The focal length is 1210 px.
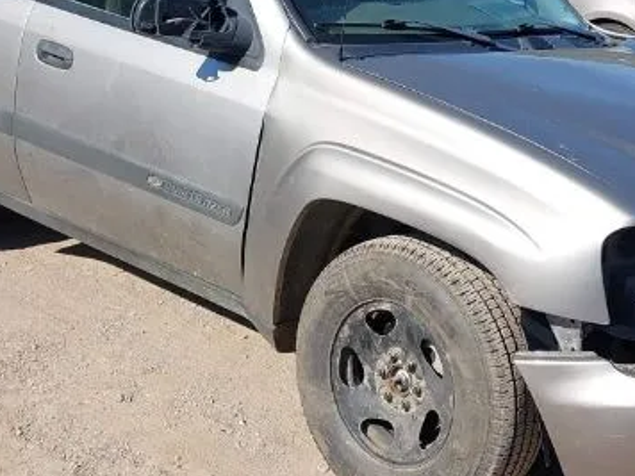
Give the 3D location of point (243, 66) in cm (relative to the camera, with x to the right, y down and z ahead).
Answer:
(-23, -53, 375)

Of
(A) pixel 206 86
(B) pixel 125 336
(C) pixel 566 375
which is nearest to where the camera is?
(C) pixel 566 375

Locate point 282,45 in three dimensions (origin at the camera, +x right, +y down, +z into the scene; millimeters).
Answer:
(-106, -591, 3683)

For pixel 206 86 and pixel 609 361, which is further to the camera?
pixel 206 86

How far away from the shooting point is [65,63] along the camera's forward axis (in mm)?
4250

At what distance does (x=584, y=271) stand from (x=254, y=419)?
149cm

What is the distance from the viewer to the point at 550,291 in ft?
9.54

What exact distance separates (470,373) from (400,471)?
1.43ft

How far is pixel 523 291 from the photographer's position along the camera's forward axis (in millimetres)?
2948

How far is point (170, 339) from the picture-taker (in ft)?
15.0

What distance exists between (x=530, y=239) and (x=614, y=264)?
23 cm

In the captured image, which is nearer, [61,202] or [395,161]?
[395,161]

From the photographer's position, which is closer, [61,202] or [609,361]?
[609,361]

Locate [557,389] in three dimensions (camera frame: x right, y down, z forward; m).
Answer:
(0.58, 0.37, 2.94)

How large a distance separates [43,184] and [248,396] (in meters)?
1.12

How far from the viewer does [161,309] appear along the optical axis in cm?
485

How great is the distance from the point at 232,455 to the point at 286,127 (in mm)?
1030

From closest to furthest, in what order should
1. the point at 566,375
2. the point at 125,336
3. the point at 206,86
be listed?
the point at 566,375
the point at 206,86
the point at 125,336

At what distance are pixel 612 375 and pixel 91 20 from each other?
227cm

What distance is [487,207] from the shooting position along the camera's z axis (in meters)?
3.05

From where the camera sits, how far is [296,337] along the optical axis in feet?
12.0

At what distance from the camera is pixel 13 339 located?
4.55m

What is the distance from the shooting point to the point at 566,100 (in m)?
3.47
